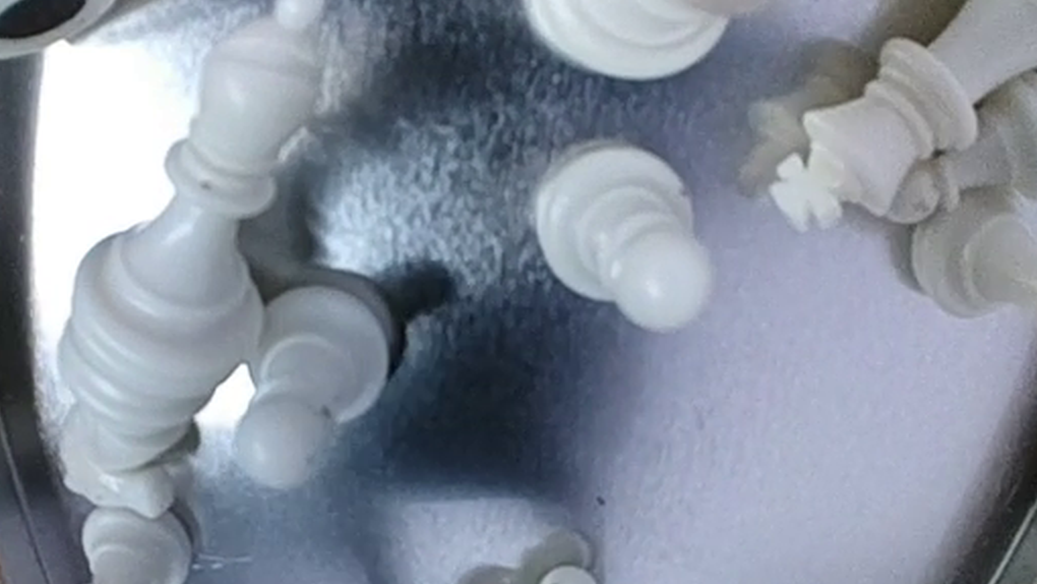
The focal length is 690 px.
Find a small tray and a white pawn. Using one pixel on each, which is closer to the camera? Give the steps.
Small tray: pixel (832, 485), depth ≈ 8.9 cm
White pawn: pixel (661, 271), depth ≈ 5.0 cm
Comparison: 5.0 < 8.9
Closer: white pawn
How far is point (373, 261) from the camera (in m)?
0.071
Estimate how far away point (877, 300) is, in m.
0.076
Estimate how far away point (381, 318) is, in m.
0.075
